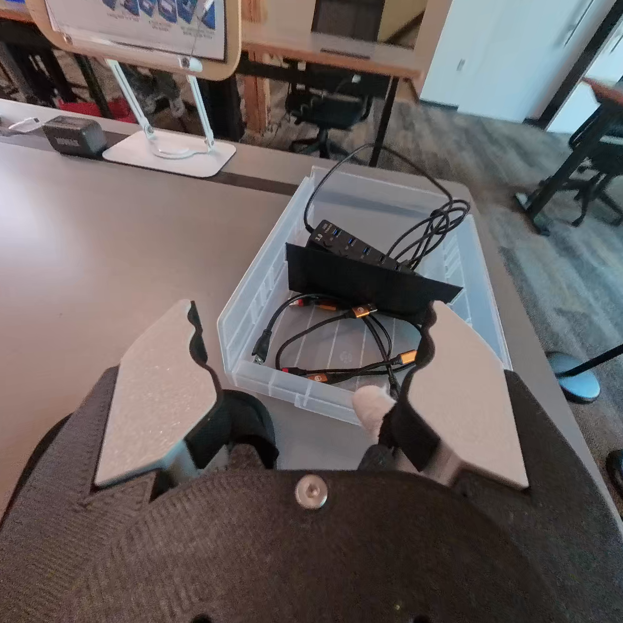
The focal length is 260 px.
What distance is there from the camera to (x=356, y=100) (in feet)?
5.81

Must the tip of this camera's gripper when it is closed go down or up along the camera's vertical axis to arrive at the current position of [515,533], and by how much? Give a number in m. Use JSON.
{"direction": "down", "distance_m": 0.049}

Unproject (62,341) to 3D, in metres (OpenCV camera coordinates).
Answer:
(-0.260, 0.031, 0.273)

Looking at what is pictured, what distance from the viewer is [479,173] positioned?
2454 millimetres

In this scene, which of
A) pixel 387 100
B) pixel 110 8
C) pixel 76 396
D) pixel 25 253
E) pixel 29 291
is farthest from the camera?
pixel 387 100

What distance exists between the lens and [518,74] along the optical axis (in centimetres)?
330.8

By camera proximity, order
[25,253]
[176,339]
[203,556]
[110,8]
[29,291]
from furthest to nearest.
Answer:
[110,8], [25,253], [29,291], [176,339], [203,556]

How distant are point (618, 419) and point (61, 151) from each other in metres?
1.99

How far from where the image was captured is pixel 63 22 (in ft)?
1.32

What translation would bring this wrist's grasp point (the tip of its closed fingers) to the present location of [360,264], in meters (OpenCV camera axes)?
(0.053, -0.043, 0.139)

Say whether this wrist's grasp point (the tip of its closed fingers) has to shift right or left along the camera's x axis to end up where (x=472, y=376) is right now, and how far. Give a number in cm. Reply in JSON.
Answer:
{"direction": "right", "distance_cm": 5.0}

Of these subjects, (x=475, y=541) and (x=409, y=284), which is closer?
(x=475, y=541)

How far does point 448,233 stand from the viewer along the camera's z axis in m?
0.35

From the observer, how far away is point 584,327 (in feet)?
4.45

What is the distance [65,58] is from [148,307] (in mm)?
4598

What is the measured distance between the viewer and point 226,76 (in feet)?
1.36

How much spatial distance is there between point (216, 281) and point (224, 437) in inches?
11.74

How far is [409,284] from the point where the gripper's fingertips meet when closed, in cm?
18.0

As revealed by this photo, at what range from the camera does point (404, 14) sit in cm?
407.3

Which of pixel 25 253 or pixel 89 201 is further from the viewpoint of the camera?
pixel 89 201

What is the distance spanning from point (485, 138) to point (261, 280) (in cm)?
407.1

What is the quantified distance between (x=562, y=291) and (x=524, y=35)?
3629 mm

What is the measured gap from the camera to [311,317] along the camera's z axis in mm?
323

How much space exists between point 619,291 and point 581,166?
3.383ft

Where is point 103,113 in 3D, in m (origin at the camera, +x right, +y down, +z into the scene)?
(-1.077, -1.025, 1.355)

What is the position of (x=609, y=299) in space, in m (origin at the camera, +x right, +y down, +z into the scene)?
(1.722, -0.070, 1.510)

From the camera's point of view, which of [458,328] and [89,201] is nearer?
[458,328]
